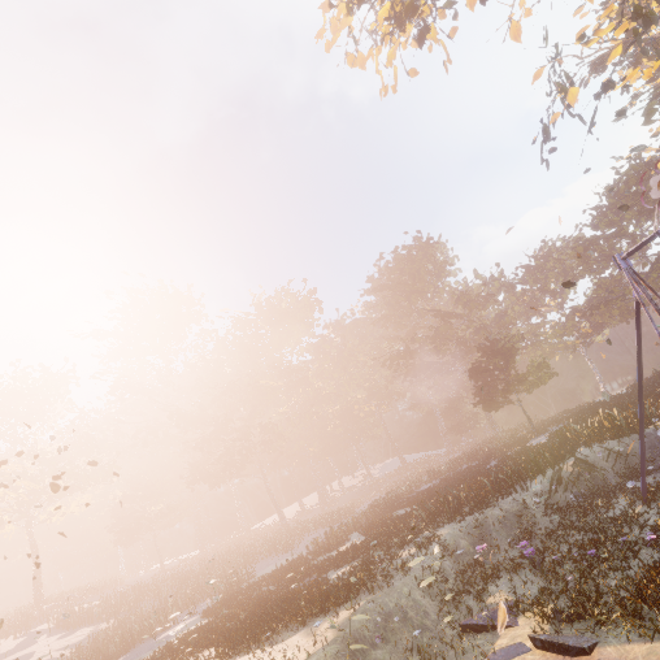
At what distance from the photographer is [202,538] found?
191 feet

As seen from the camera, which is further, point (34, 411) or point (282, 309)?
point (282, 309)

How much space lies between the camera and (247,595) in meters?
21.4

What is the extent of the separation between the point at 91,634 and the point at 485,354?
3831cm

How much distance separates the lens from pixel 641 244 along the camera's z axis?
9777mm

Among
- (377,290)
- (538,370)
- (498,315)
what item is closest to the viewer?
(538,370)

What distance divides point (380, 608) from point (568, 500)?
7631 millimetres

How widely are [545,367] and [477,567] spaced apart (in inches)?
939

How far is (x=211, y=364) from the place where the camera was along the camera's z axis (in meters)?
64.7

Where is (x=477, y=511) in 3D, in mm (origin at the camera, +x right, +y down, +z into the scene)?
(5779, 7121, 15494)

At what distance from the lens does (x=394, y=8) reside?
18411 mm

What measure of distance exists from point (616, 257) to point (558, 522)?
826cm

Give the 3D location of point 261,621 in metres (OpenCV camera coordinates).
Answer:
(-2.25, 9.76, 13.34)

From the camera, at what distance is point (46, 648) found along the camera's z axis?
29738 millimetres

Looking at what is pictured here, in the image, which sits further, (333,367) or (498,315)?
(333,367)

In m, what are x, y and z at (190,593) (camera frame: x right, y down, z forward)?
(-11.57, 22.03, 33.82)

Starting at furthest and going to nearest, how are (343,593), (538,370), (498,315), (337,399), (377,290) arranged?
(337,399) > (377,290) > (498,315) > (538,370) > (343,593)

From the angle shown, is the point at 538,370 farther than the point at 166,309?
No

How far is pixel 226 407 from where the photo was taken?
52680 mm

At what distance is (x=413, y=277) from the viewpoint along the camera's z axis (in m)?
52.1

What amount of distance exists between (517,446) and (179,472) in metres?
58.6

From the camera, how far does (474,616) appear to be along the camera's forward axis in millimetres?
8939

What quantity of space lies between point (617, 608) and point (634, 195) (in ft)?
136
